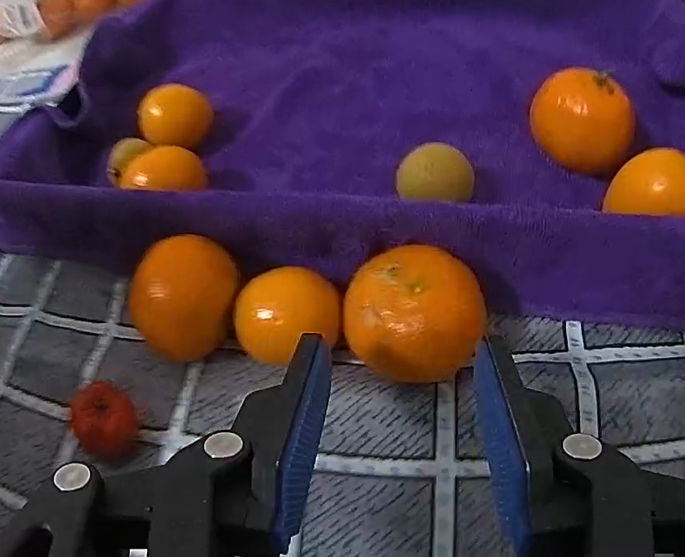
Query: i need the depth for the point at (232, 289)
(Unit: centimetres)
Result: 15.8
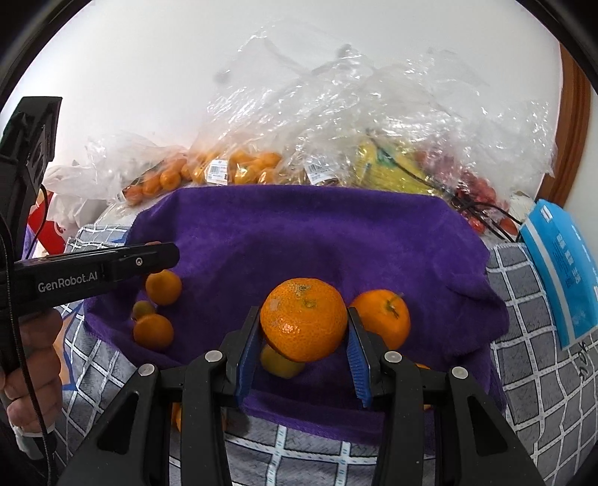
Query: i need the depth for the point at (314, 381)
(Unit: centimetres)
Result: 13.7
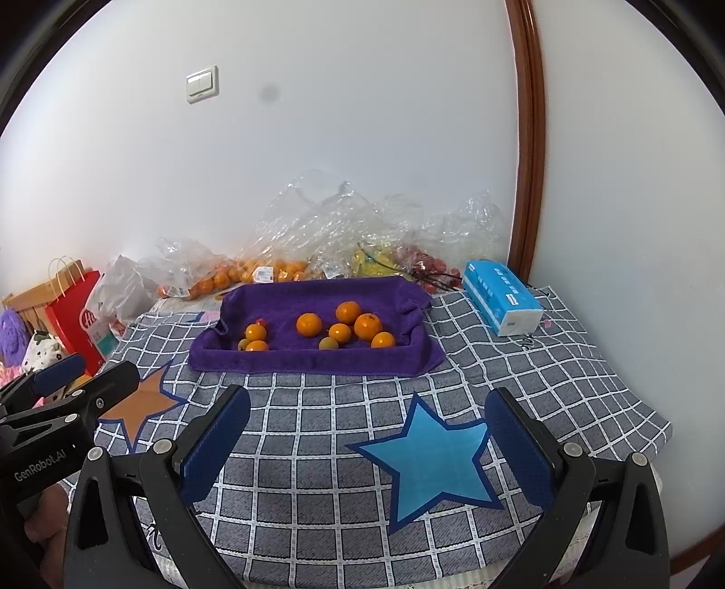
Query: i need the depth for the point at (529, 256)
(Unit: centimetres)
Result: 66.0
